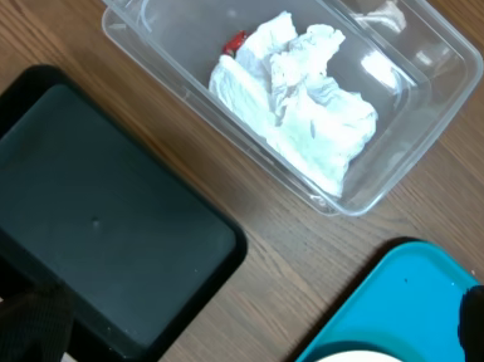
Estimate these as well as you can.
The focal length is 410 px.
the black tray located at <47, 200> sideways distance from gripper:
8.6 in left
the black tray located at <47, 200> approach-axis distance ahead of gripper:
10.7 in
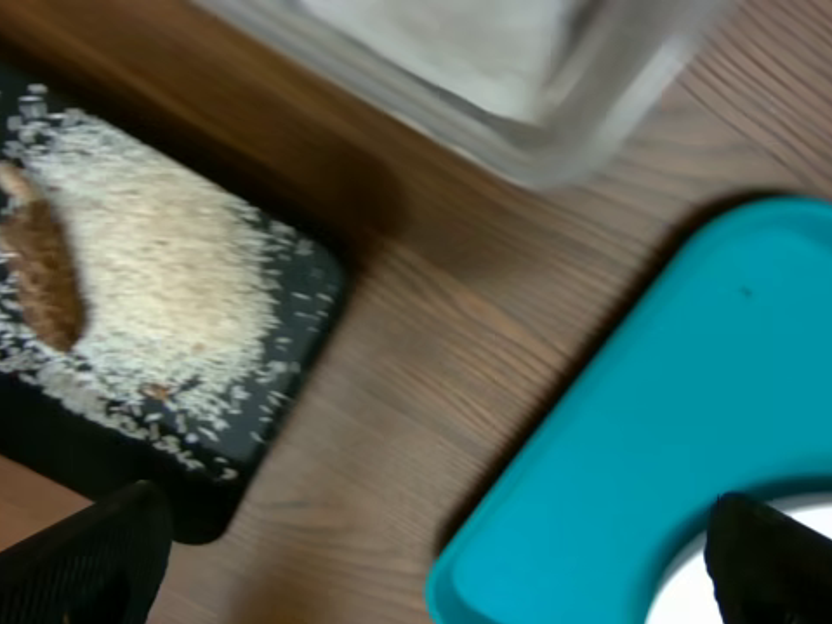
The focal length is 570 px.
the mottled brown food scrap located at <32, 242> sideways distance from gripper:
7.4 in left
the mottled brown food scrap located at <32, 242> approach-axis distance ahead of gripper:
6.8 in
